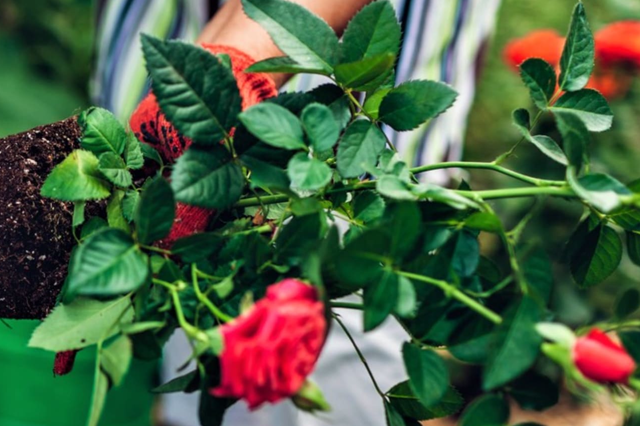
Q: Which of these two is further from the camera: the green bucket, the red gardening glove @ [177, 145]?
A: The green bucket is the more distant one.
